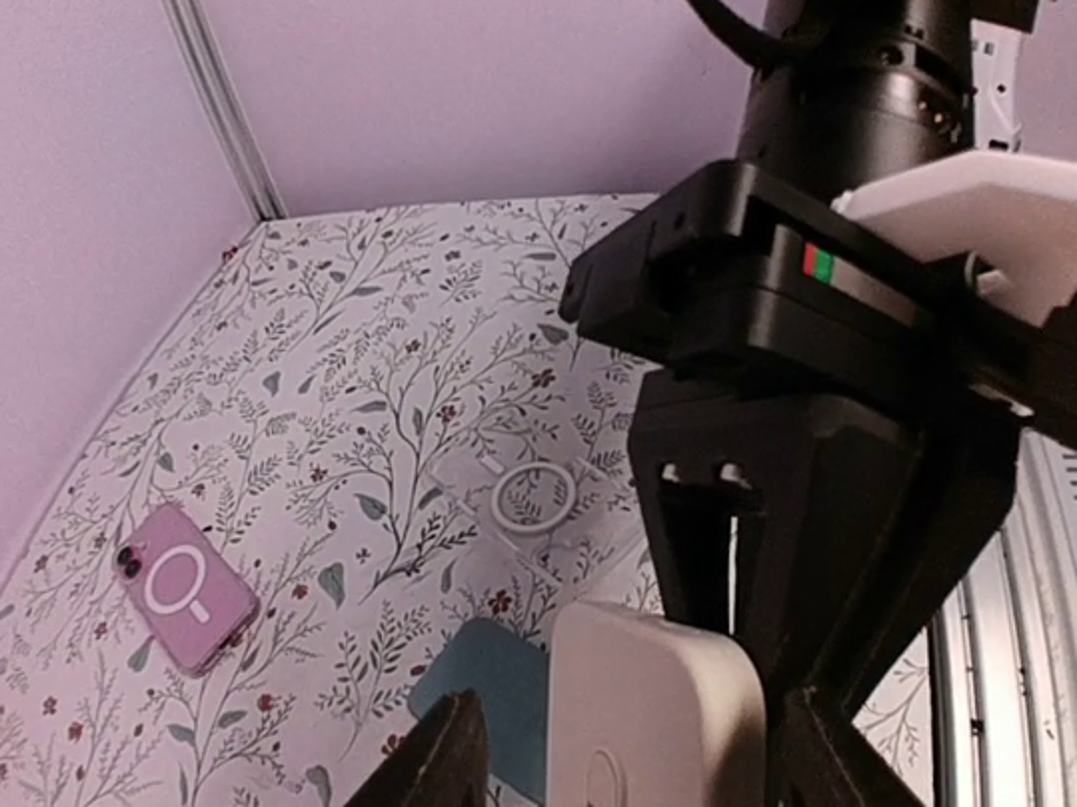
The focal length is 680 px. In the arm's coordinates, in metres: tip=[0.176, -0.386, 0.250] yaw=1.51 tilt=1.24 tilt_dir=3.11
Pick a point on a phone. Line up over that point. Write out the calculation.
Phone: at (194, 604)
Going straight down, the gripper lands at: (643, 751)
Gap right in the image: about -0.318 m
Gap up in the image: about 0.132 m
Image right, in the arm's axes = (cos(yaw), sin(yaw)) = (cos(1.51), sin(1.51)) = (0.061, 0.998)
Image up, in the arm's axes = (-sin(yaw), cos(yaw)) = (-0.998, 0.061)
Move = gap right * image right + gap up * image up = -0.318 * (0.061, 0.998) + 0.132 * (-0.998, 0.061) = (-0.151, -0.309) m
New position = tip + move = (0.176, -0.386) + (-0.151, -0.309) = (0.025, -0.695) m
Length of the move = sqrt((-0.151)^2 + (-0.309)^2) = 0.344 m
Lined up before the move (within 0.02 m)? 0.344 >= 0.02, so no
